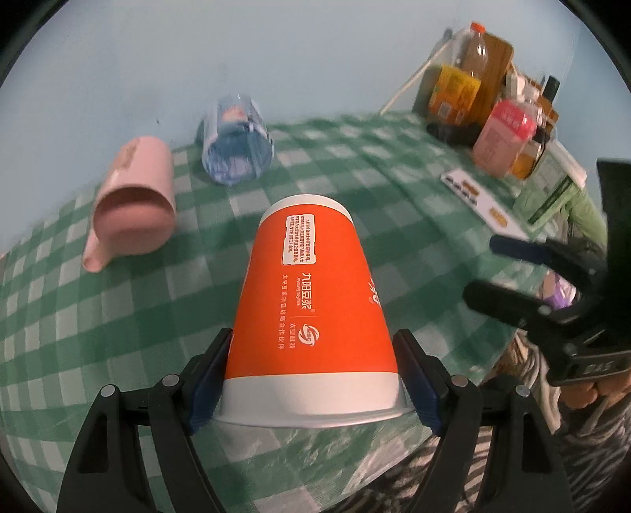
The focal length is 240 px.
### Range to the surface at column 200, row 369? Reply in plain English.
That's 2.9 in.

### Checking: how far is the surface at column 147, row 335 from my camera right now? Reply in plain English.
The surface at column 147, row 335 sits about 5.5 in away.

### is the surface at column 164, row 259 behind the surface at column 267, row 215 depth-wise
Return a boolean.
true

